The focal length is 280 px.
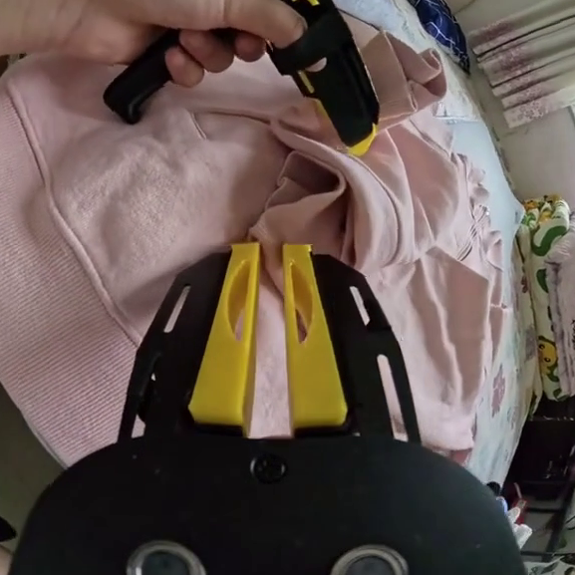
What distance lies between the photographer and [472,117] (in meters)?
0.879

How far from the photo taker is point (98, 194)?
12.2cm

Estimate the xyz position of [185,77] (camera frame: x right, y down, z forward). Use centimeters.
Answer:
(-5.4, -11.1, 11.7)

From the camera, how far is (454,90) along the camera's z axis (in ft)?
2.573

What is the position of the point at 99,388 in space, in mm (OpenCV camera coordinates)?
(-98, 56, 125)

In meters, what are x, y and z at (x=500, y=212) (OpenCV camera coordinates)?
(0.750, -0.235, 0.802)

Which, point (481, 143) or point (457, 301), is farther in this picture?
point (481, 143)

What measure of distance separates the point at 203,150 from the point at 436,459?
0.184 m

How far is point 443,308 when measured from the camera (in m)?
0.336

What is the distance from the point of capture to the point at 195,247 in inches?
6.12

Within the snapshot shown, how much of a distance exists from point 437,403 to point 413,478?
1.170 feet

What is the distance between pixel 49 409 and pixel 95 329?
54 mm

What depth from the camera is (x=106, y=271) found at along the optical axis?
0.126 m

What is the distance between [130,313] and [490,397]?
80.4 cm

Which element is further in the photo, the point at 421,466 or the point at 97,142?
the point at 97,142

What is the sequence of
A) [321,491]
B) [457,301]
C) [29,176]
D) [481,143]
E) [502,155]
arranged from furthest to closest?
[502,155] > [481,143] > [457,301] > [29,176] > [321,491]

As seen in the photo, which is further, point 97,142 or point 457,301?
point 457,301

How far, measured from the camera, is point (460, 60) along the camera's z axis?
1072mm

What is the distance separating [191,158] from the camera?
0.501ft

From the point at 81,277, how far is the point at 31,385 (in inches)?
2.57

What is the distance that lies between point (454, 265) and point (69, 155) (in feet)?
1.385

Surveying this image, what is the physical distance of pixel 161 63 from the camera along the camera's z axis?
0.357 feet

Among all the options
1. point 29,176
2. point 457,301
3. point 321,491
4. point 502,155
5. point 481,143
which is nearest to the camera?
point 321,491
